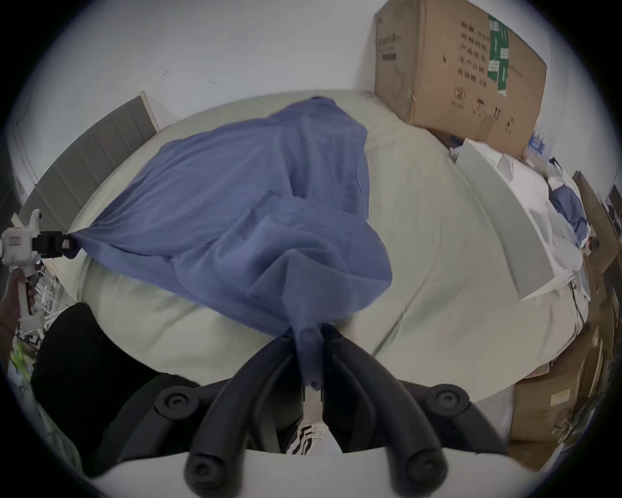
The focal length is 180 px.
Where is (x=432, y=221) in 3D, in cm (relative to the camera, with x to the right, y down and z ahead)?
(14.6, -3.3, 18.8)

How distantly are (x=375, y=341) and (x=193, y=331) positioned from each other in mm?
160

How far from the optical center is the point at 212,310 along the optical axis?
14.8 cm

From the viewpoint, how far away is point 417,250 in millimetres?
170

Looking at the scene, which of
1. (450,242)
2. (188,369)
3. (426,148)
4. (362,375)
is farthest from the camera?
(426,148)

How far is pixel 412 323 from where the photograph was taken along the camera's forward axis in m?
0.133

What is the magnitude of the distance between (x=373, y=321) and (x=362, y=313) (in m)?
0.011

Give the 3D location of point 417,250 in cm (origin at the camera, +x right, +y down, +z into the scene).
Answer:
(10.9, 0.1, 16.9)

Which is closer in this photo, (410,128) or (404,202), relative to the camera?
(404,202)

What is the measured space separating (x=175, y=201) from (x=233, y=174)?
9.3 cm

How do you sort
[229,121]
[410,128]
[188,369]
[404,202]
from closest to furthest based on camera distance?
[188,369] < [404,202] < [410,128] < [229,121]

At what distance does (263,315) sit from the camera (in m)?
0.143

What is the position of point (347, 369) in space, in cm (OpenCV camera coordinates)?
(1.5, 4.8, 6.3)

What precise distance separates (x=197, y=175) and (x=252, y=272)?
18.8 centimetres

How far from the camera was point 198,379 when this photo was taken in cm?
11.3

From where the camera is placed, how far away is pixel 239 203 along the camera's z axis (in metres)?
0.188

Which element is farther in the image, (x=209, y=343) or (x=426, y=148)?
(x=426, y=148)

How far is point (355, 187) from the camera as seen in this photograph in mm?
202

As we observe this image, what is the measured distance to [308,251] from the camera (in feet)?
0.474

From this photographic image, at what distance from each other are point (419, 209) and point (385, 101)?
0.726 m

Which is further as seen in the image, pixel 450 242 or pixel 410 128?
pixel 410 128

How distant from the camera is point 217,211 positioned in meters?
0.188

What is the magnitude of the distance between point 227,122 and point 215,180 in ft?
1.387
